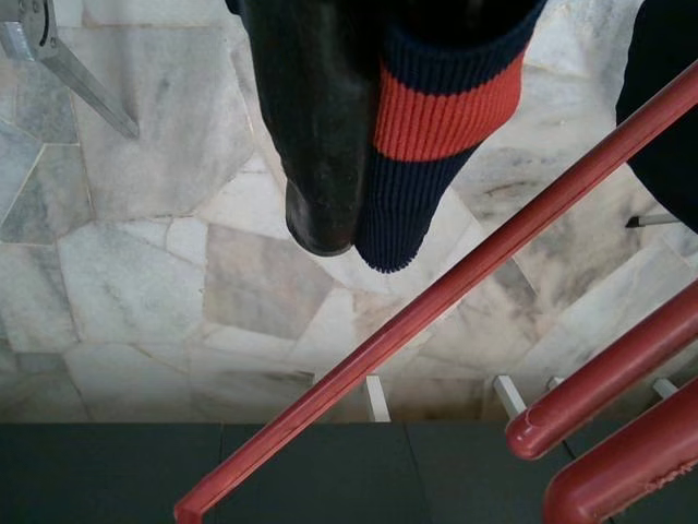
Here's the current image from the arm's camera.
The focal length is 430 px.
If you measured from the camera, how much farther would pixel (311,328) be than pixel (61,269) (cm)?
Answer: 19.1
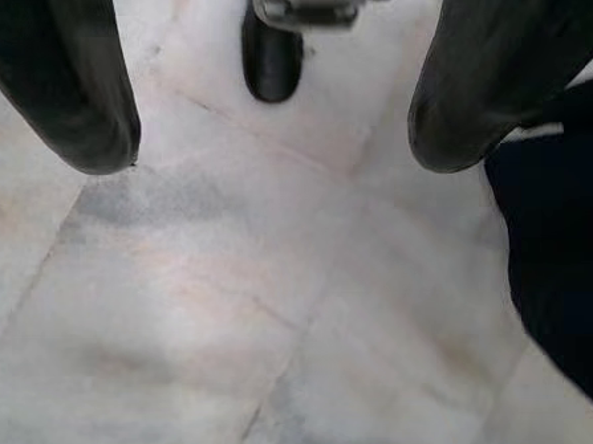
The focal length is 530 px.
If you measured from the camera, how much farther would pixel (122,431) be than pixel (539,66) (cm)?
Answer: 58.3
